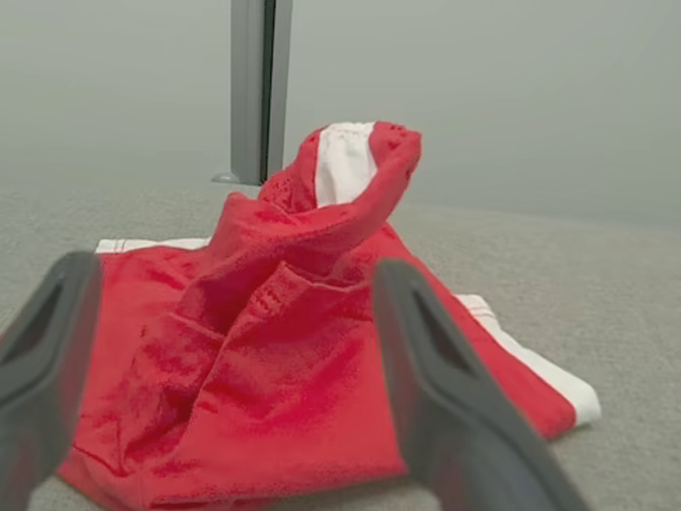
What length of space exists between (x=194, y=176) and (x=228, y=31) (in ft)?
0.603

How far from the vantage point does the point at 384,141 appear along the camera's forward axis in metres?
0.279

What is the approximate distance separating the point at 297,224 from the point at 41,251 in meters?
0.197

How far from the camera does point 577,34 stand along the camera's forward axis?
0.725 metres

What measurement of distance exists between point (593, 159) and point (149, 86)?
1.661 ft

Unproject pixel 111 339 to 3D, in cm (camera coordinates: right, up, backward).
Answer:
(-9.9, -3.6, -28.6)

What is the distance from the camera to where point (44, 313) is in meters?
0.089

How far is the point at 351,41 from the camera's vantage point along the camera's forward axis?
0.743 metres

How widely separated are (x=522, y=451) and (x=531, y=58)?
0.724m

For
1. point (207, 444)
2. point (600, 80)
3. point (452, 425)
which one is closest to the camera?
point (452, 425)

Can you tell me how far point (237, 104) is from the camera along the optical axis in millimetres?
783

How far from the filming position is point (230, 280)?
0.246 m

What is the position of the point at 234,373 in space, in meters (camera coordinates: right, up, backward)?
(-0.039, -0.042, -0.244)

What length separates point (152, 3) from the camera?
728 mm

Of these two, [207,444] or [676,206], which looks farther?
[676,206]

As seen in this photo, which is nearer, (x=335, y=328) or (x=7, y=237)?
(x=335, y=328)

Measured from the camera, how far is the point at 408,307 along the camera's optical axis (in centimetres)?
9.7

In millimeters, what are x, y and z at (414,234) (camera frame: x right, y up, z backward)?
(45, 14, -444)

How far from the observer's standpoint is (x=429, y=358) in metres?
0.089

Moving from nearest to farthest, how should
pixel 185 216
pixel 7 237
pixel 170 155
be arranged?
pixel 7 237 → pixel 185 216 → pixel 170 155

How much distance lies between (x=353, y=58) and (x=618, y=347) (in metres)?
0.491

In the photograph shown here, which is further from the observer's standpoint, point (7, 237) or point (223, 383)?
point (7, 237)

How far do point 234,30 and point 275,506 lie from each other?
609 millimetres
